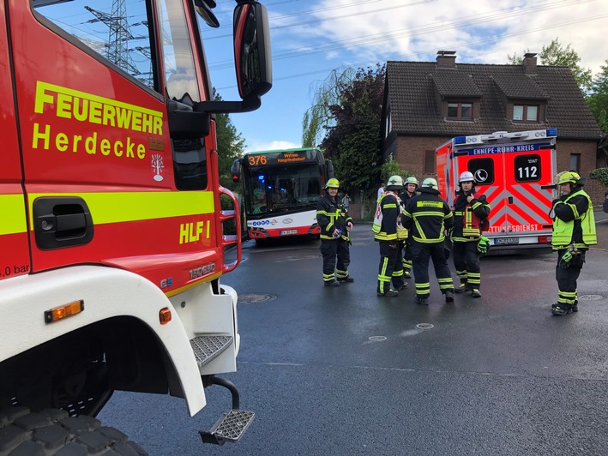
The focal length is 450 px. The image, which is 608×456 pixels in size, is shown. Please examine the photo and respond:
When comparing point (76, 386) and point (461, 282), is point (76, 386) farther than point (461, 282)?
No

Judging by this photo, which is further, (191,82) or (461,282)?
(461,282)

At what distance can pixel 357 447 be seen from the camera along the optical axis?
2931 millimetres

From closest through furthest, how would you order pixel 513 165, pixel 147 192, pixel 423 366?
pixel 147 192, pixel 423 366, pixel 513 165

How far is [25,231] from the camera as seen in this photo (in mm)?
1337

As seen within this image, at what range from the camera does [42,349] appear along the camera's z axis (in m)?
1.61

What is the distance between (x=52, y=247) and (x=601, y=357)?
477cm

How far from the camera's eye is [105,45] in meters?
1.82

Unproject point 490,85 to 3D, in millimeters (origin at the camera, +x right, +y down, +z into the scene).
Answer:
(11630, -8924, 28083)

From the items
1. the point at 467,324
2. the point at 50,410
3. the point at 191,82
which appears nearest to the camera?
the point at 50,410

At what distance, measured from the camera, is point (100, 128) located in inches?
66.0

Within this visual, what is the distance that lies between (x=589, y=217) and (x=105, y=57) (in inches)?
227

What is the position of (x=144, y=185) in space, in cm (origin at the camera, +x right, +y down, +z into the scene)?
(-67, -18, 190)

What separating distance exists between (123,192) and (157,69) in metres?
0.67

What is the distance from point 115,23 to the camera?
1.90 meters

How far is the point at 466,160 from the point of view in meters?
10.1

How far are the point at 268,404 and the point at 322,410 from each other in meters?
0.44

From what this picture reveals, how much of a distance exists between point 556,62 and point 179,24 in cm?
4438

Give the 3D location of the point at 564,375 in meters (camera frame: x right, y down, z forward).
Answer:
(2.27, 1.28, 3.92)

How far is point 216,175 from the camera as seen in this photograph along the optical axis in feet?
8.40

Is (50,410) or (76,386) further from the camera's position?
(76,386)

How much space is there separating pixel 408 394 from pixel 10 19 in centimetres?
349

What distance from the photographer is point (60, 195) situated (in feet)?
4.84
